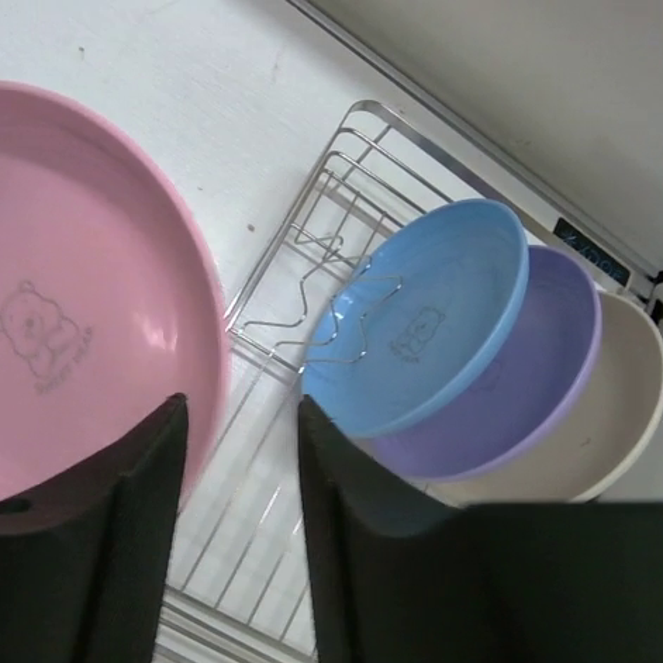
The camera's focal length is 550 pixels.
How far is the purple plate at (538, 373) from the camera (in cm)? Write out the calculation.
True span ~ 16.6 cm
Opposite edges: (422, 479), (591, 280)
Apparent span = sqrt((591 - 422)**2 + (479 - 280)**2) = 261 px
Depth = focal length * true span / apparent span = 550 * 16.6 / 261 = 35.0 cm
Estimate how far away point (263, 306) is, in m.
0.480
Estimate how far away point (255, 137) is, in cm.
49.7
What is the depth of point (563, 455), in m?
0.378
